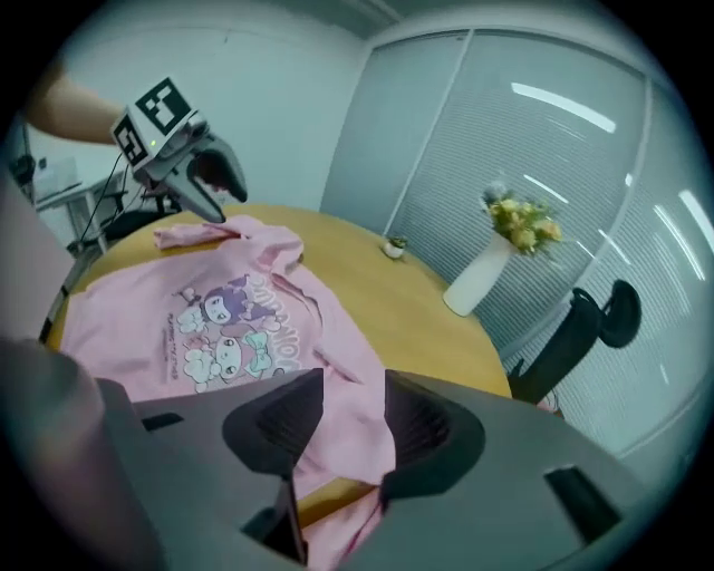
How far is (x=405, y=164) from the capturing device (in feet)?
3.14

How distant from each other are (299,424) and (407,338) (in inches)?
9.86

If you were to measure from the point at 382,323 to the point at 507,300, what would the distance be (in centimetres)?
79.7

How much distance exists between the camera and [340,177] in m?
1.50

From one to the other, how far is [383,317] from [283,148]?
6.104 ft

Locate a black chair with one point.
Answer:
(575, 325)

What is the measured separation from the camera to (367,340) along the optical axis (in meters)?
0.26

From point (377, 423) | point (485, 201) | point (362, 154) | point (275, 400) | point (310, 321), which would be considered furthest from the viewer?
point (362, 154)

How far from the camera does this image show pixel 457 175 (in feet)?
2.40

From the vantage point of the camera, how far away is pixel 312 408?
9.6cm

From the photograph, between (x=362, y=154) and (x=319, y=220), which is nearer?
(x=319, y=220)

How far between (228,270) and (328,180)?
184.6cm

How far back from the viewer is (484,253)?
0.37 metres

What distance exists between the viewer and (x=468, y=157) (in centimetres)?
65.9

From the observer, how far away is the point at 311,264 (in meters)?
0.36

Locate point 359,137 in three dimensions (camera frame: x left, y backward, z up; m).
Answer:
(-0.061, -1.200, 1.349)

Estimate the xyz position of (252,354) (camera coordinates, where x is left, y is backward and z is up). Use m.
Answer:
(0.119, -0.175, -0.077)

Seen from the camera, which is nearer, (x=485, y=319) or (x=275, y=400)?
(x=275, y=400)
